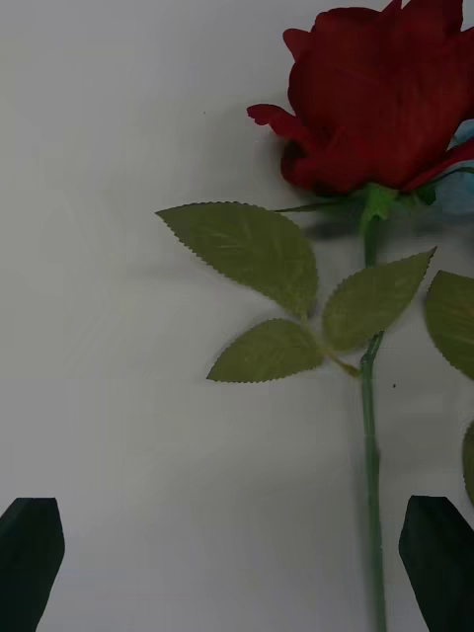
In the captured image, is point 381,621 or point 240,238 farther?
point 381,621

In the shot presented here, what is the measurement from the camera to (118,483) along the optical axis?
20.7cm

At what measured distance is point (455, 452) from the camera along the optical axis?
208mm

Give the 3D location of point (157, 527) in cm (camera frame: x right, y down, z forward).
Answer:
(-4.3, 11.7, 21.2)

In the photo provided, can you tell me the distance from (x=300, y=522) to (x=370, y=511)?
0.039 meters

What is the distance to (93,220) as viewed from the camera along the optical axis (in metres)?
0.185

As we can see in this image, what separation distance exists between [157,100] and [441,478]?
9.58 inches

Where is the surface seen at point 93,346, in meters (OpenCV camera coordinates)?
(-0.071, 0.015, 0.195)

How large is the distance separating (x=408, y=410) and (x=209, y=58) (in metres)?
0.199

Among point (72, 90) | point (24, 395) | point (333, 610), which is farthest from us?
point (333, 610)

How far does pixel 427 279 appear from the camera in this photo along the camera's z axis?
0.634 ft

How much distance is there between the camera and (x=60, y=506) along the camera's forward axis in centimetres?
20.8

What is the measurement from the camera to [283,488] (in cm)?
21.0

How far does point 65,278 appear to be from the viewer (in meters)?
0.189

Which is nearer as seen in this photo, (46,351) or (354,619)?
(46,351)

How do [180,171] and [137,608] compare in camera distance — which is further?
[137,608]

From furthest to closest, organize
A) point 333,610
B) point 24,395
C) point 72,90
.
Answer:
point 333,610
point 24,395
point 72,90

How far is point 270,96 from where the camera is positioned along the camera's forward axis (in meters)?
0.178

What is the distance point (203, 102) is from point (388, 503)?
0.228 m

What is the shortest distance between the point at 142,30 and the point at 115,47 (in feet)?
0.048

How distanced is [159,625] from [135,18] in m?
0.317

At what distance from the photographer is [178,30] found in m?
0.173

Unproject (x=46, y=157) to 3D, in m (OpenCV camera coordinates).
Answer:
(-0.088, -0.075, 0.180)
